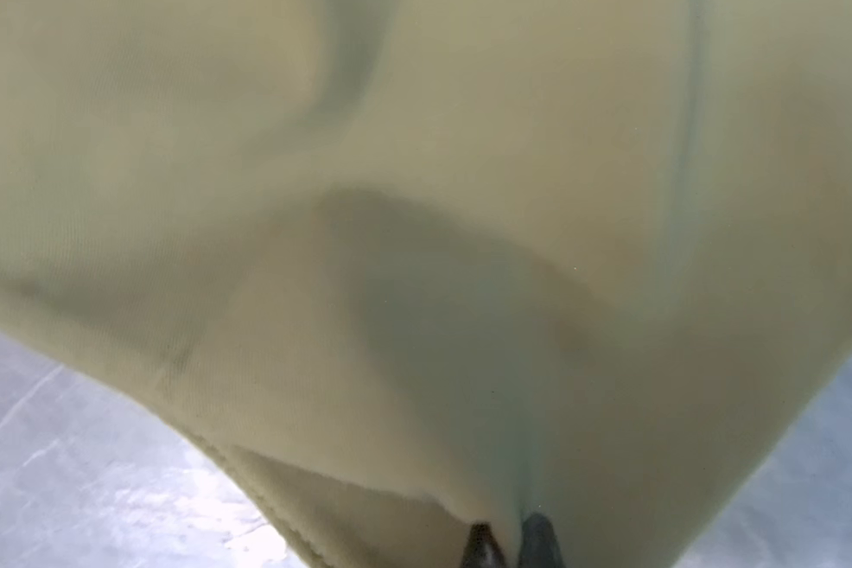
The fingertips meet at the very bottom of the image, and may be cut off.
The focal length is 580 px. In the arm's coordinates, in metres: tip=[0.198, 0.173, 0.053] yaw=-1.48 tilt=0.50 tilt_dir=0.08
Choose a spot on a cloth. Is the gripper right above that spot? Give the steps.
Cloth: at (437, 81)
Spot straight below the gripper: (505, 450)
Error right in the image ≈ -0.015 m
Error up in the image ≈ 0.081 m
Image right, in the arm's axes = (cos(yaw), sin(yaw)) = (cos(-1.48), sin(-1.48)) = (0.091, -0.996)
Image up, in the arm's axes = (-sin(yaw), cos(yaw)) = (0.996, 0.091)
Move = error right × image right + error up × image up = -0.015 × (0.091, -0.996) + 0.081 × (0.996, 0.091) = (0.079, 0.022) m
New position = tip + move = (0.198, 0.173) + (0.079, 0.022) = (0.277, 0.195) m
Length of the move = √(0.079² + 0.022²) = 0.082 m
Lined up (within 0.02 m)? 0.082 ≥ 0.02, so no
